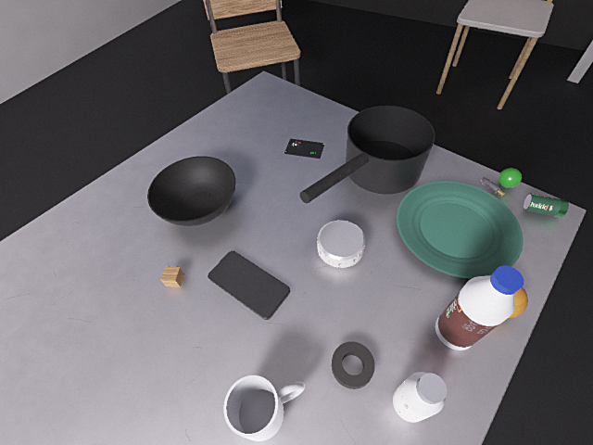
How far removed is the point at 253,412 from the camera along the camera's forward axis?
0.463 meters

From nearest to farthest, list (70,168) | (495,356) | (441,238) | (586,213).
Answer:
1. (495,356)
2. (441,238)
3. (586,213)
4. (70,168)

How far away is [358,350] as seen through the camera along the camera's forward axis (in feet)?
1.607

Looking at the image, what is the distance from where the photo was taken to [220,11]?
1.821 m

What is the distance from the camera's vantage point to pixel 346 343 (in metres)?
0.497

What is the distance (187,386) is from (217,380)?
0.044m

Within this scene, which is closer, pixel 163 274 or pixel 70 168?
pixel 163 274

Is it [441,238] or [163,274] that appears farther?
[441,238]

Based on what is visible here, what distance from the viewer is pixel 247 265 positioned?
0.596 meters

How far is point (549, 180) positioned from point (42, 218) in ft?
6.960

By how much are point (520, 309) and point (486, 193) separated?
252mm

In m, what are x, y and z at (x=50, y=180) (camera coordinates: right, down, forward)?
(-1.420, -0.243, 1.917)

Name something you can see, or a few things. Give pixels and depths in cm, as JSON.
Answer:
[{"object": "card", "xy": [305, 148], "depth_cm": 78.1}, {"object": "bottle", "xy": [479, 308], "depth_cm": 40.0}, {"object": "mug", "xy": [258, 406], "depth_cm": 46.7}]

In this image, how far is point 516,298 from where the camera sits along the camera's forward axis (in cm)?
48.8

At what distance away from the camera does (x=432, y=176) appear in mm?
709

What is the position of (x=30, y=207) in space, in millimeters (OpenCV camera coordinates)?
(-1446, -83, 1802)

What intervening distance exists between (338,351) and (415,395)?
13.0cm

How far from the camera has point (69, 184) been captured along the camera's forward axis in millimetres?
1887
